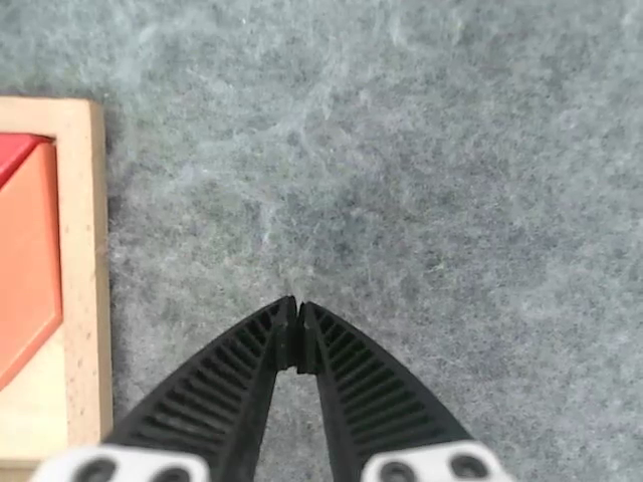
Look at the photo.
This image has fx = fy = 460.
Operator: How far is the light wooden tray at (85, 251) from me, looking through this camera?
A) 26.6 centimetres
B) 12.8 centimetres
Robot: B) 12.8 centimetres
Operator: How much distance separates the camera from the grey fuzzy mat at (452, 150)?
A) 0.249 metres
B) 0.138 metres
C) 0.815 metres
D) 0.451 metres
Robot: B) 0.138 metres
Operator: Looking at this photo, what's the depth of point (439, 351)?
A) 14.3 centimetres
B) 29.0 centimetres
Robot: A) 14.3 centimetres
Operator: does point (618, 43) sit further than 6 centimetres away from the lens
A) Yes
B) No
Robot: A) Yes
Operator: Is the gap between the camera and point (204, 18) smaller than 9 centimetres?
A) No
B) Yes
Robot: A) No
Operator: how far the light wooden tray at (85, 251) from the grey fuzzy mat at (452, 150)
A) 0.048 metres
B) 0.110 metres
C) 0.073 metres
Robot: B) 0.110 metres
